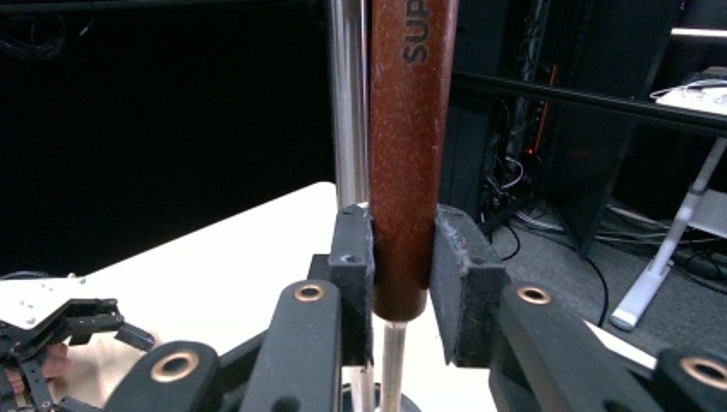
Query: How far back from the lens is point (453, 187)?
Result: roughly 1.62 meters
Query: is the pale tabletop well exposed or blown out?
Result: mostly blown out
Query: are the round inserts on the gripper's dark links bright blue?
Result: No, they're brass or copper colored.
Query: Camera-to-point (671, 76) range?
Result: roughly 1.52 meters
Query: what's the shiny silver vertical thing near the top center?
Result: a metal pole
Query: How far is point (534, 218) from where the picture was taken?
Result: roughly 1.83 meters
Query: Compute the depth of the handle seen at (410, 155) in camera coordinates.
Result: roughly 0.08 meters
